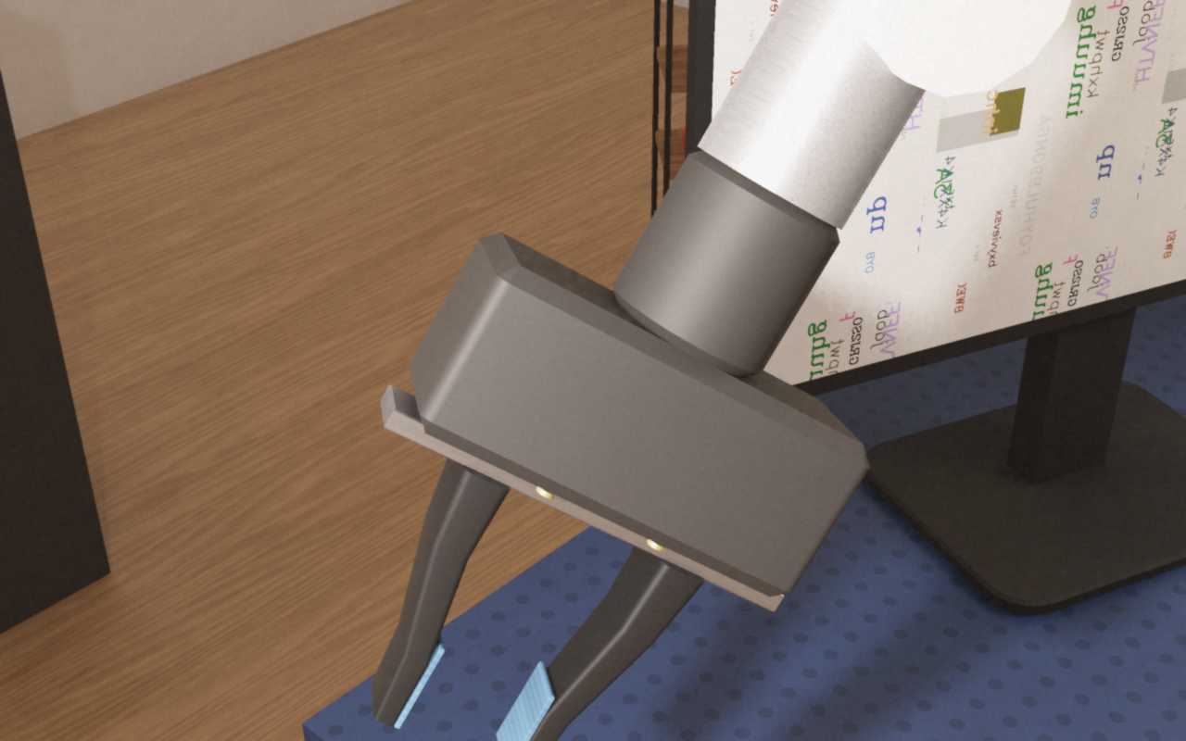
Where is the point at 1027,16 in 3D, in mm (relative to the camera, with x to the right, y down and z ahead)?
(106, -86, 380)

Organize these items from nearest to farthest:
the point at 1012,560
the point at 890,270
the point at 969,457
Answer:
1. the point at 890,270
2. the point at 1012,560
3. the point at 969,457

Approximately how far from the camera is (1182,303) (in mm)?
1152

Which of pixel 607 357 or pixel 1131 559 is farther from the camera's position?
pixel 1131 559

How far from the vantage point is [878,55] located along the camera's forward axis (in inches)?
14.93

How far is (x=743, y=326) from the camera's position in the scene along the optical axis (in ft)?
1.291

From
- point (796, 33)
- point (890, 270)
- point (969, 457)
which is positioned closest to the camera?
point (796, 33)

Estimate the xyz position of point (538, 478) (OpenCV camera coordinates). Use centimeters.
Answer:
(-1.4, 2.7, 39.7)

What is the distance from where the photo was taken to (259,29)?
13.766 feet

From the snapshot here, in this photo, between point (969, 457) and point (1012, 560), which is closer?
point (1012, 560)

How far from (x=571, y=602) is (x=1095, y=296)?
33.8 cm

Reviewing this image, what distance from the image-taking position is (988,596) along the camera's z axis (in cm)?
86.8

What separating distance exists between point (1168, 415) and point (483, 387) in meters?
0.740

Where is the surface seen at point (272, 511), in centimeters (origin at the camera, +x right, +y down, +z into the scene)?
(-51.1, 22.6, 249.3)

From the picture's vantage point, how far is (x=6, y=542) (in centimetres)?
219.7

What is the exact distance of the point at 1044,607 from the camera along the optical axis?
0.855 metres

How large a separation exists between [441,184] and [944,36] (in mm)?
3192

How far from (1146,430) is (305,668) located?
1.462 meters

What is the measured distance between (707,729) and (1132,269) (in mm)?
351

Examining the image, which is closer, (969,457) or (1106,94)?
(1106,94)

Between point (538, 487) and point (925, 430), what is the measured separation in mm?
635

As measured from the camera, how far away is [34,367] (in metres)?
2.128

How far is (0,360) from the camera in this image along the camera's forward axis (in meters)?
2.084
